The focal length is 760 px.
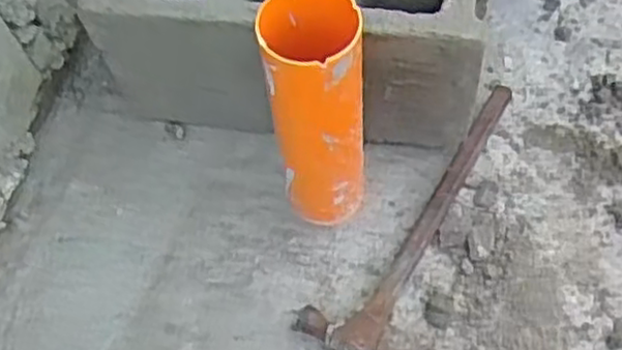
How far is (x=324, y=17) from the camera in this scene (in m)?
0.627

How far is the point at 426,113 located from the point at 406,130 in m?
0.044

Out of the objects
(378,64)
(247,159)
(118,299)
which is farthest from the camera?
(247,159)

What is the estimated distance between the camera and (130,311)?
0.795 m

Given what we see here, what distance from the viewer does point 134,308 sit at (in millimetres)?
796

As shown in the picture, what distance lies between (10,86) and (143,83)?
14.3 centimetres

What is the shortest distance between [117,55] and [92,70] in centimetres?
15.1

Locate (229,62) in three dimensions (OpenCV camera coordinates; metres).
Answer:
(-0.083, -0.114, 0.778)

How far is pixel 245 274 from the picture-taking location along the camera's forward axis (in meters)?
0.803

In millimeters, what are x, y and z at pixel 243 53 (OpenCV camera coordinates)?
(-66, -121, 758)

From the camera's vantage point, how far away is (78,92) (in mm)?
938

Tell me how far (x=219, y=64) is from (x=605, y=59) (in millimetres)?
462

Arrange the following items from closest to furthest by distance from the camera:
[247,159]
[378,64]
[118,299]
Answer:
[378,64]
[118,299]
[247,159]

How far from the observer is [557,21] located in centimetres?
93.4

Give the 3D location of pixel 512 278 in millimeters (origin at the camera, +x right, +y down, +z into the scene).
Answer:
(208, 106, 783)

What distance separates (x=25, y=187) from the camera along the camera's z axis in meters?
0.878

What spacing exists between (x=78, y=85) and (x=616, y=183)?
640mm

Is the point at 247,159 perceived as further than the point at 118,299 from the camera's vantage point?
Yes

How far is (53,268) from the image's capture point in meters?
0.829

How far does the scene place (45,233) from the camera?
85.0 cm

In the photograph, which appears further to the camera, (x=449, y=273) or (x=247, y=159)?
(x=247, y=159)

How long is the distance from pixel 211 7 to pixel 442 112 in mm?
255

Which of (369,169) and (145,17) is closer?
(145,17)
